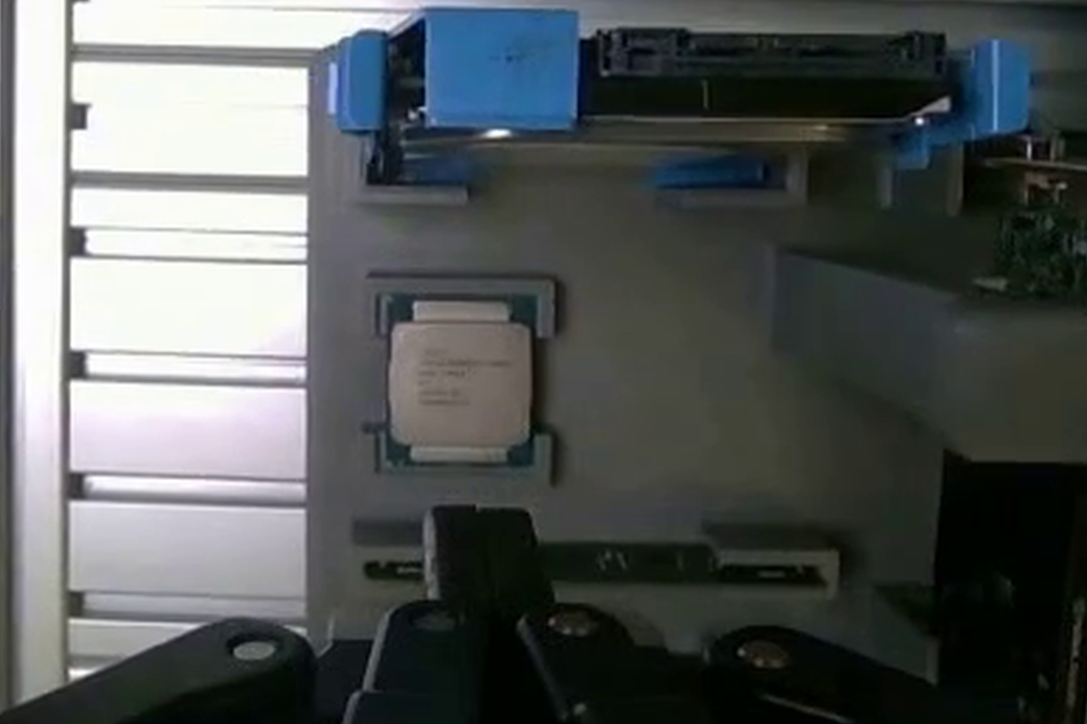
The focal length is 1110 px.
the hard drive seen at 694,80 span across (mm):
14
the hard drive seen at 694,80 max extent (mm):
63
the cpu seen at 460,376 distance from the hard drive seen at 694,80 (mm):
160
